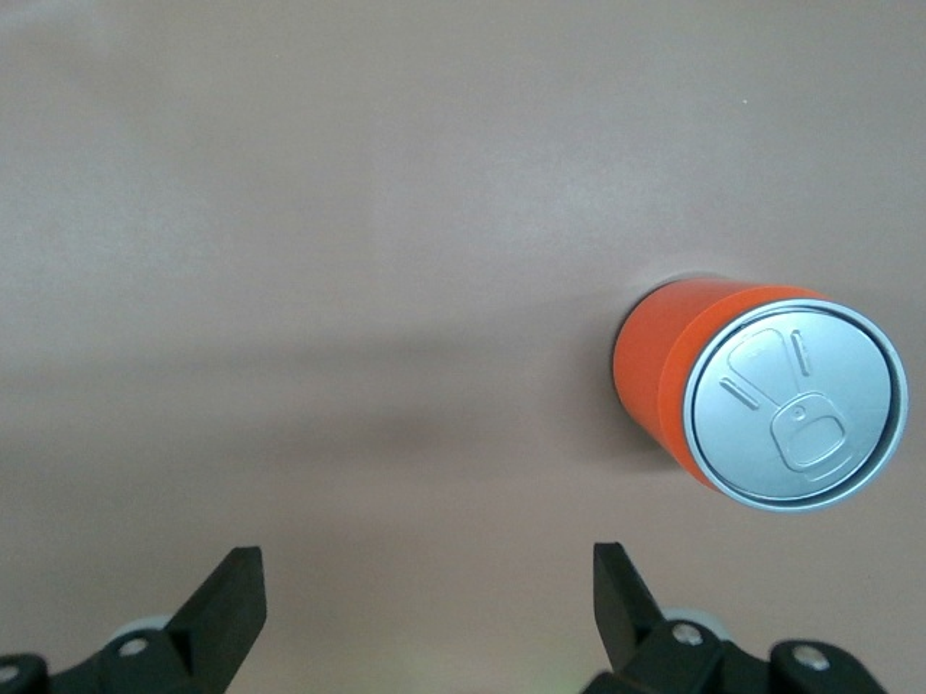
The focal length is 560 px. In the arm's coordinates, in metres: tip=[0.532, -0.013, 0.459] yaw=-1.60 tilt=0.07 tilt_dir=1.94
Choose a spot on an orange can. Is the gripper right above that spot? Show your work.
Orange can: pixel (770, 386)
Spot straight below the gripper: (479, 343)
Error right in the picture: about 0.226 m
Error up in the picture: about -0.008 m
Picture right, in the arm's axes = (cos(yaw), sin(yaw)) = (cos(-1.60), sin(-1.60)) = (-0.029, -1.000)
Picture up, in the arm's axes = (-sin(yaw), cos(yaw)) = (1.000, -0.029)
Move = error right * picture right + error up * picture up = 0.226 * (-0.029, -1.000) + (-0.008) * (1.000, -0.029) = (-0.015, -0.226) m
Goal = tip + move = (0.532, -0.013) + (-0.015, -0.226) = (0.517, -0.239) m
Length of the move = sqrt((-0.015)^2 + (-0.226)^2) = 0.226 m
Lined up (within 0.02 m)? 0.226 >= 0.02, so no
